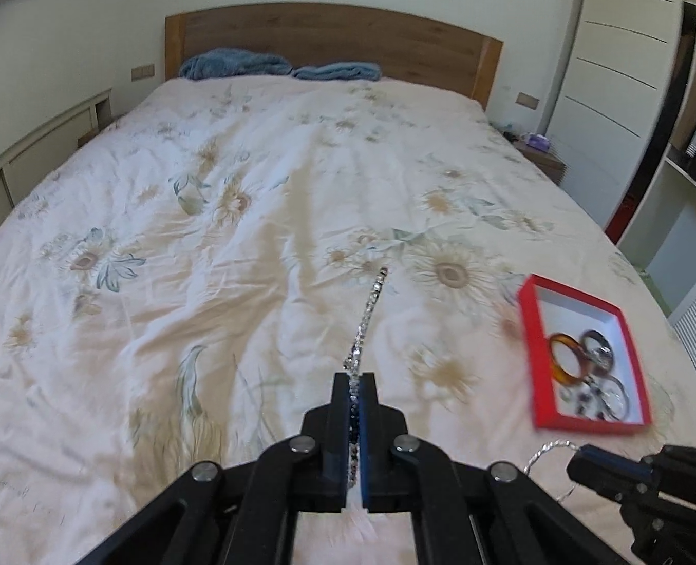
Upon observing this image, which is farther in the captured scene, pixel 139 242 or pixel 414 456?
pixel 139 242

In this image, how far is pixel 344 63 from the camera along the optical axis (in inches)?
46.86

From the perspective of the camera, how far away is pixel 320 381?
0.951 ft

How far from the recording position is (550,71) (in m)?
1.389

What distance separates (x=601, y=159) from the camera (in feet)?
3.926

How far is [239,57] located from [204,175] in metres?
0.981

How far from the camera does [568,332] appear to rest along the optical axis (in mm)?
364

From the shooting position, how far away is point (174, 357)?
26.8 centimetres

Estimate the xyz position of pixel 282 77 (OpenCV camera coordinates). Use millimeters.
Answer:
(-278, -868, 1110)

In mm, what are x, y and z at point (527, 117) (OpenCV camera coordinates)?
(1190, -1130, 1654)

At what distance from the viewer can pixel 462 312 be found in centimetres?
37.0

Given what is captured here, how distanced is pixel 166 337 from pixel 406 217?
0.395 meters

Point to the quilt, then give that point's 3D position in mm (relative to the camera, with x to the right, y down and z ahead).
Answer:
[204,272], at (-173, -14, 353)

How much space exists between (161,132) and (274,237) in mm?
721

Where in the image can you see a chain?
(367, 315)

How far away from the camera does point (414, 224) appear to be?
493mm

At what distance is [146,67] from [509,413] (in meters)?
2.231

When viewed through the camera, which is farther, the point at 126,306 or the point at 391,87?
the point at 391,87

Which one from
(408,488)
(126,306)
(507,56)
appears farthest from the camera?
(507,56)
